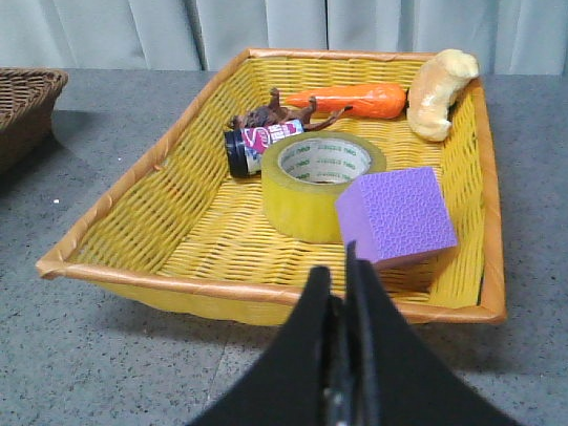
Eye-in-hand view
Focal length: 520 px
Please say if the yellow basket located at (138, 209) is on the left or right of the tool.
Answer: Pretty sure it's left.
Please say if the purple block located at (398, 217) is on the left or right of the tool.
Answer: Pretty sure it's right.
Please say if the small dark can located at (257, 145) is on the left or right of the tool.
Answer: Pretty sure it's left.
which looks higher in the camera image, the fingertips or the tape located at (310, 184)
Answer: The tape located at (310, 184) is higher in the camera image.
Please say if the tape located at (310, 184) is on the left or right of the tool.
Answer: Pretty sure it's left.
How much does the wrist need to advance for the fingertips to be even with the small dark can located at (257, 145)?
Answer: 375 mm forward.
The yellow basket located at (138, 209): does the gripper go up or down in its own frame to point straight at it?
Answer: You'd move down.
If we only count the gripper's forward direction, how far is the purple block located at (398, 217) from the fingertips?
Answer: 221 mm more.
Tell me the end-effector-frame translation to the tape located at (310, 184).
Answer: Move 23 mm left, 93 mm down and 288 mm forward.
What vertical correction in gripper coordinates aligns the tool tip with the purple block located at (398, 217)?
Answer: Shift 89 mm down.
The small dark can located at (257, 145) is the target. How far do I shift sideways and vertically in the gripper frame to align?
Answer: It's 78 mm left and 89 mm down.
